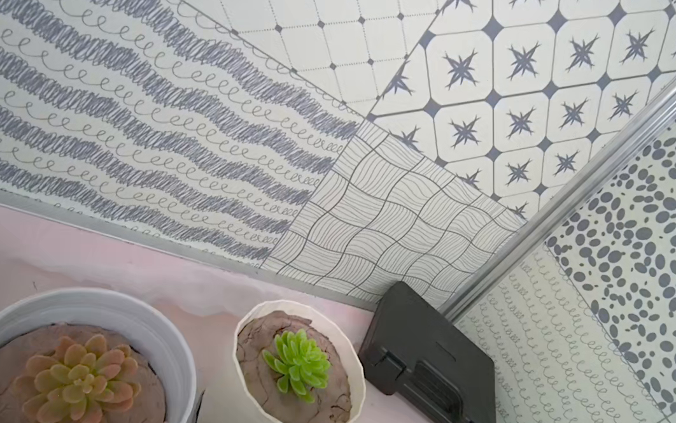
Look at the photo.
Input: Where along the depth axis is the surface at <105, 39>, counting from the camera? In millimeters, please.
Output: Depth: 457 millimeters.
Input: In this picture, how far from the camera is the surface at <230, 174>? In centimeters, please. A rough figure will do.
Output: 57 centimeters.
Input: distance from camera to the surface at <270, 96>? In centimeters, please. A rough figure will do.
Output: Its depth is about 52 centimeters.
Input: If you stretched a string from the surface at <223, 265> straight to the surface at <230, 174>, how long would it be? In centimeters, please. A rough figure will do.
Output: Approximately 15 centimeters.
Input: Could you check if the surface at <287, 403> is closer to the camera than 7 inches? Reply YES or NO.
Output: NO
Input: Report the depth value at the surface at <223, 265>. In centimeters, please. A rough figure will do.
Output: It's about 65 centimeters away.
